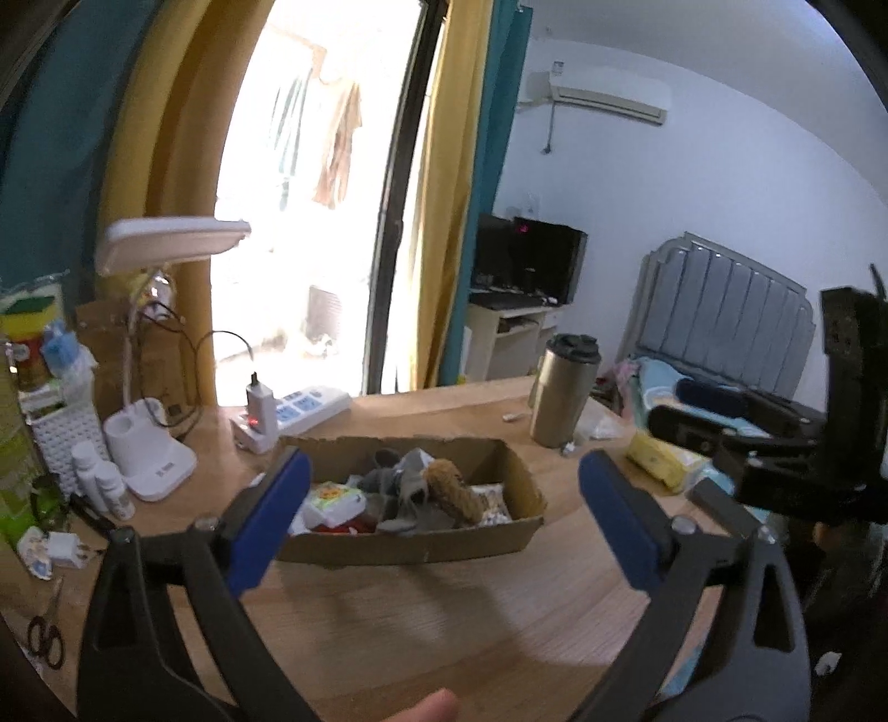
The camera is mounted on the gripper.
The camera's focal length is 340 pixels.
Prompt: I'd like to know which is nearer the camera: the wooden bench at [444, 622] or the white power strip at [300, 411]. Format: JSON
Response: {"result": "wooden bench"}

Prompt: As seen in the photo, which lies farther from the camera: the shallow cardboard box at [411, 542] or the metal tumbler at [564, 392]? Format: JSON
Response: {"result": "metal tumbler"}

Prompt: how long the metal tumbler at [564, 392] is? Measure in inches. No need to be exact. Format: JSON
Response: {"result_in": 7}

